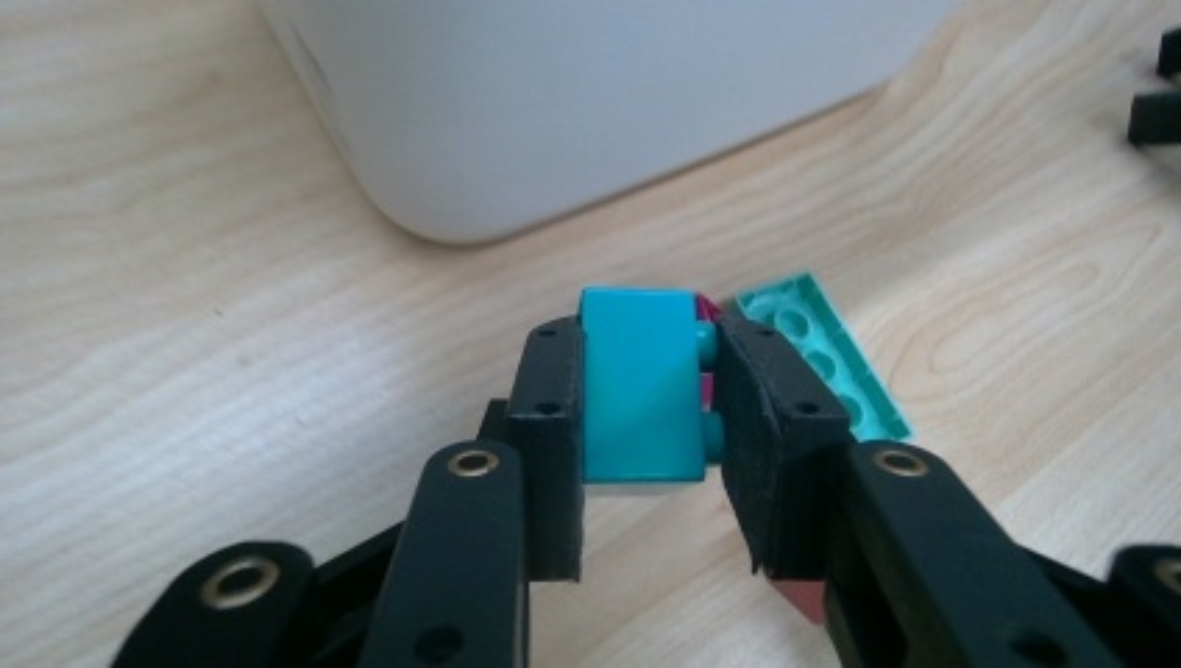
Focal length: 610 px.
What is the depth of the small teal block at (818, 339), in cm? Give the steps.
Real span ~ 6.5 cm
Edges: (768, 285), (909, 436)
Span in the image = sqrt((909 - 768)**2 + (436 - 285)**2) = 207 px
Distance from the camera = focal length * real span / span in the image = 610 * 6.5 / 207 = 19.2 cm
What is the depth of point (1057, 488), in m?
0.20
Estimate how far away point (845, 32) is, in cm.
20.0
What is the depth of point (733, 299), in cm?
19.8
